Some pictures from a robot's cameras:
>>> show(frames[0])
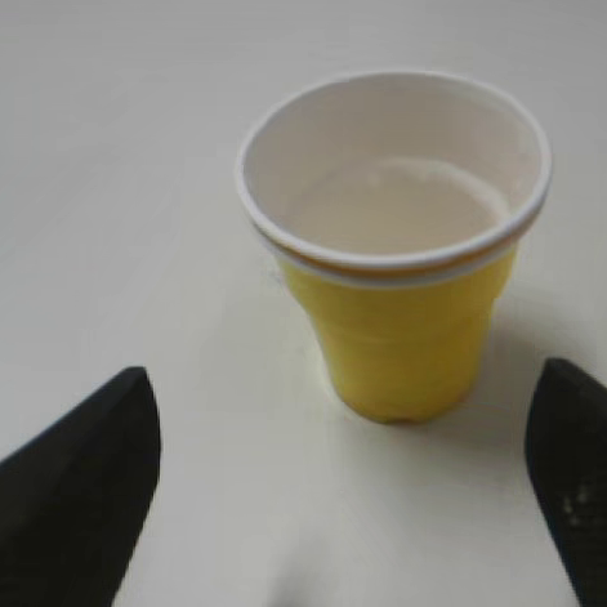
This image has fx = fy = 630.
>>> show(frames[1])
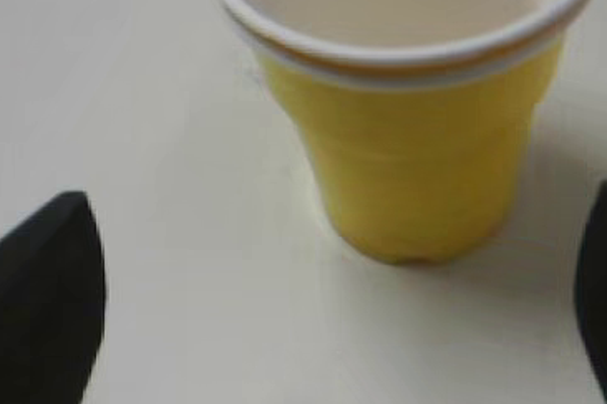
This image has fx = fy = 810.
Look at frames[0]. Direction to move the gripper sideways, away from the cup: left.
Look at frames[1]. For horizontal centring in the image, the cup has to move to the left.
